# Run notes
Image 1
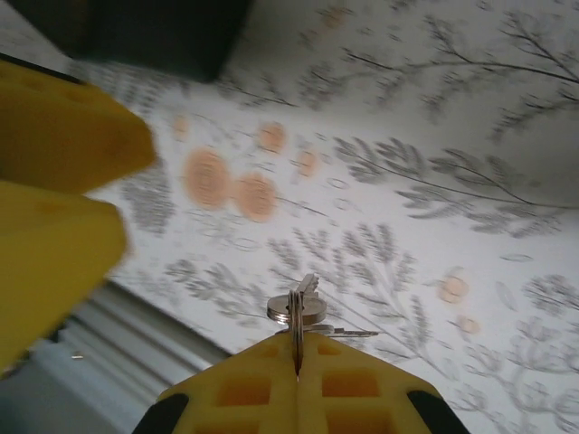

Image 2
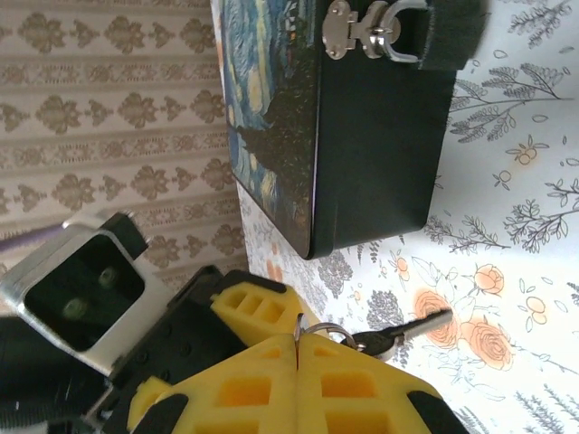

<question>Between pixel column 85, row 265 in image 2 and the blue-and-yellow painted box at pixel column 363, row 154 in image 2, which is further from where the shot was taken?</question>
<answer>the blue-and-yellow painted box at pixel column 363, row 154 in image 2</answer>
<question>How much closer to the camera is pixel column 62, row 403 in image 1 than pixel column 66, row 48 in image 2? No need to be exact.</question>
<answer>25 cm</answer>
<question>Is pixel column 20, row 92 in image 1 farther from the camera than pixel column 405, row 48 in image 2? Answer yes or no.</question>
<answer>no</answer>
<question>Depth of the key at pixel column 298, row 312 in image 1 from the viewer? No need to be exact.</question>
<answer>about 9 cm</answer>
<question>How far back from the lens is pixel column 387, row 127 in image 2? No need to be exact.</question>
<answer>about 18 cm</answer>
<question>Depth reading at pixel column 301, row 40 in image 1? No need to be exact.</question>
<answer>about 19 cm</answer>
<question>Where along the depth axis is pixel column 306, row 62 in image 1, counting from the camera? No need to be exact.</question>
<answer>about 19 cm</answer>
